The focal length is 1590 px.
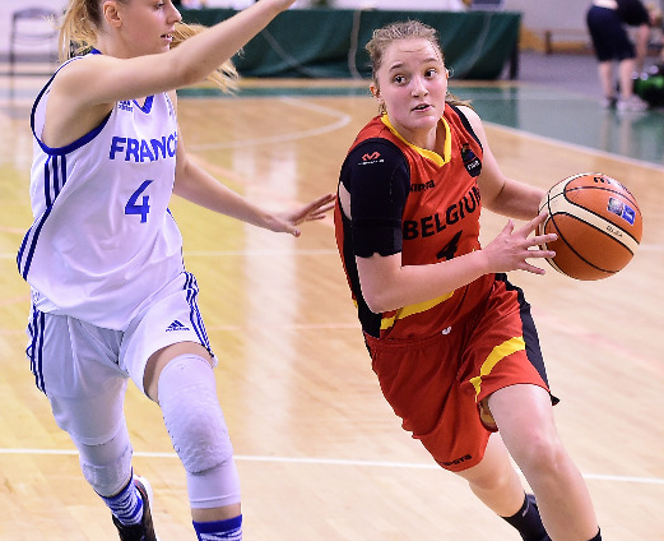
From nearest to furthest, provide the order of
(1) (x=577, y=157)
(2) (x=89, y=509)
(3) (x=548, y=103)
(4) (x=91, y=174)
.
1. (4) (x=91, y=174)
2. (2) (x=89, y=509)
3. (1) (x=577, y=157)
4. (3) (x=548, y=103)

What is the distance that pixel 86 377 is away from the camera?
3.71 meters

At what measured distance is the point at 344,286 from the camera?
27.4ft

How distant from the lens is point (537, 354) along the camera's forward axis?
385cm

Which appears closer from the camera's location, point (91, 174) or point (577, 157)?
point (91, 174)

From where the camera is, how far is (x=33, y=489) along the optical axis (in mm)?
5059

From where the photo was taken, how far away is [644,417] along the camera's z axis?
5907 millimetres

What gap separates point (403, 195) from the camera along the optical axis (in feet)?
12.0

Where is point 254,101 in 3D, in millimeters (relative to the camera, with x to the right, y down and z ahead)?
(-852, -1850, 17480)

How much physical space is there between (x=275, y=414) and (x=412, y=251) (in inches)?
88.7

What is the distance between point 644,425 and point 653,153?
7.98 m

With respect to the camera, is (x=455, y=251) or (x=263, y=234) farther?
(x=263, y=234)

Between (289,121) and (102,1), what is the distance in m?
11.9

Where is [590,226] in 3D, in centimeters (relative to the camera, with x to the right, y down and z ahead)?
(63, -11, 386)

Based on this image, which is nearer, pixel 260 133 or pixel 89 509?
pixel 89 509

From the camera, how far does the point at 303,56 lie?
20392 millimetres

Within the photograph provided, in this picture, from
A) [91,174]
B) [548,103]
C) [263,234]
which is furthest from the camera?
[548,103]

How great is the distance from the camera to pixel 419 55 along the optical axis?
3.71 m

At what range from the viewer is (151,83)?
3.23m

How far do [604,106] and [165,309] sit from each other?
1446 centimetres

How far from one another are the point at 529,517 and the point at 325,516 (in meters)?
0.90

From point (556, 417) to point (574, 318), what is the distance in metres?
1.81

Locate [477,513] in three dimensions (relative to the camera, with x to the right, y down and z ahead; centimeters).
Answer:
(45, 75, 490)
